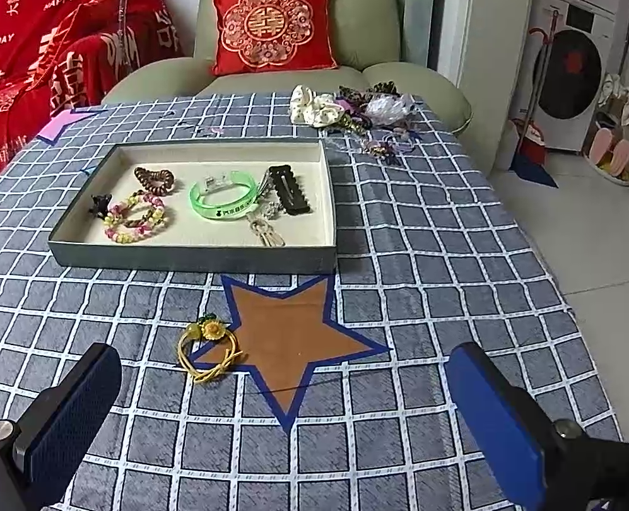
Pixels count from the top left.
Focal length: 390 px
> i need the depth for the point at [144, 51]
1302 millimetres from the camera.
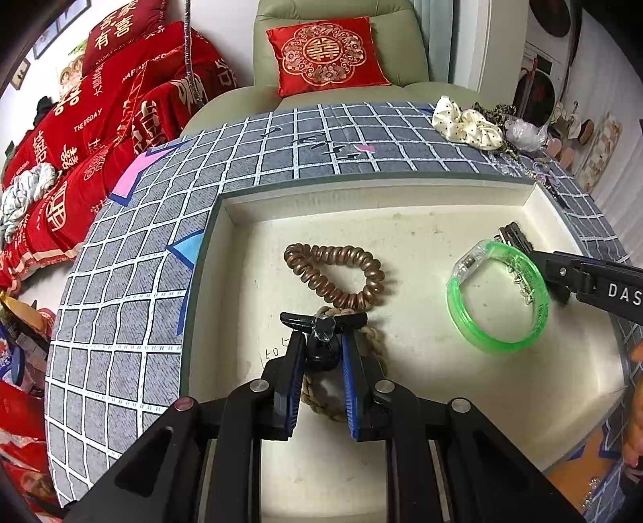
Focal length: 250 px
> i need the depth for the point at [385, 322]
137 millimetres from the camera.
